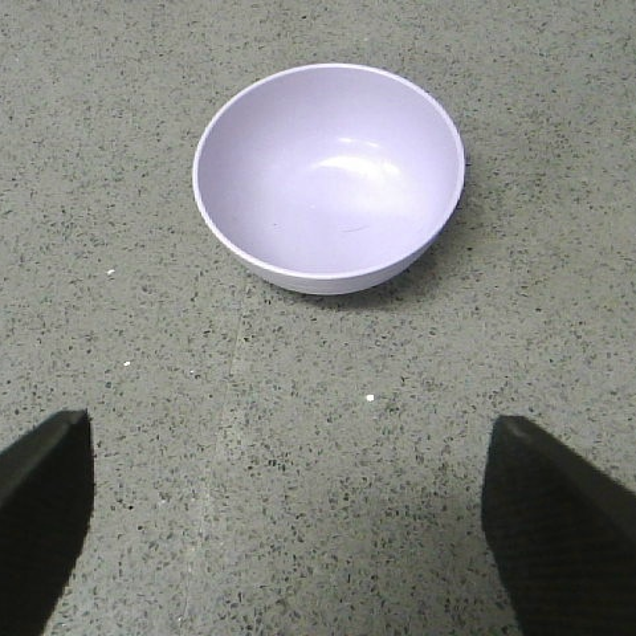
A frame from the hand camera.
<question>Could you estimate how far the bowl is from the fingertips of the gripper?</question>
<answer>27.4cm.</answer>
